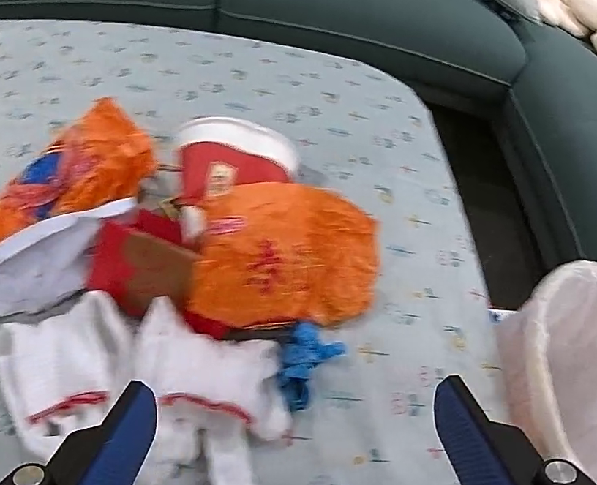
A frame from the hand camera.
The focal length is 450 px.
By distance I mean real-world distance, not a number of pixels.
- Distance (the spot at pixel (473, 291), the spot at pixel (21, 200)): 34.8 cm.
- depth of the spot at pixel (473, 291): 34.3 cm.
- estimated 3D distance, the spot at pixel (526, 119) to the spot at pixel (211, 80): 72.9 cm.
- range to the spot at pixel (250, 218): 23.3 cm.
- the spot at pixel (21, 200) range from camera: 27.1 cm.
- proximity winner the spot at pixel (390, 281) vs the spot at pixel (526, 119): The spot at pixel (390, 281).
